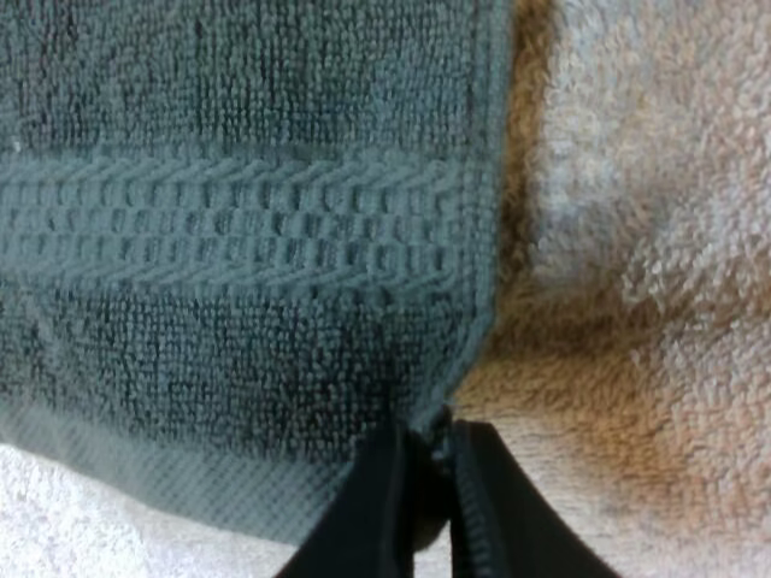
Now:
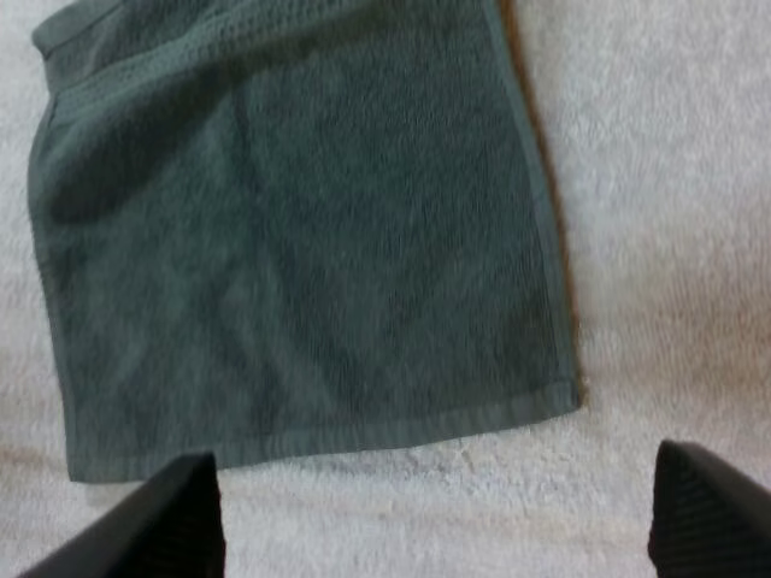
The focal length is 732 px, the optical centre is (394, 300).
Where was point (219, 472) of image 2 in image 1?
out of view
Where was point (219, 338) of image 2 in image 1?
out of view
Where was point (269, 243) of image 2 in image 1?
out of view
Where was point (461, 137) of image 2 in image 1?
out of view
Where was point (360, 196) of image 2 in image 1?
out of view
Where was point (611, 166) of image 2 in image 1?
out of view
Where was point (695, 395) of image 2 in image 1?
out of view
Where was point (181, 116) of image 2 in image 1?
out of view
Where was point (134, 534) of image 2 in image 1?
on the gripper
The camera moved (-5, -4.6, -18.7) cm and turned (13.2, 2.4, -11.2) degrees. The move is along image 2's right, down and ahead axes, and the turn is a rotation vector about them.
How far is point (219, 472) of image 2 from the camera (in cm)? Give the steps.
Match in image 1: out of view, so can't triangulate
Depth by eye ≈ 40.1 cm
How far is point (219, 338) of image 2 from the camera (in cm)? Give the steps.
Match in image 1: out of view, so can't triangulate
Depth by eye ≈ 40.2 cm
